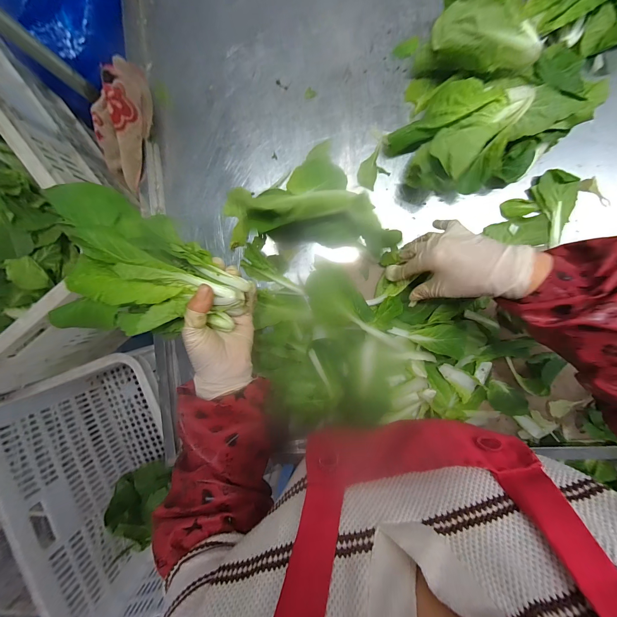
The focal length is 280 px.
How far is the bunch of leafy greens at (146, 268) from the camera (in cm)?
28.4
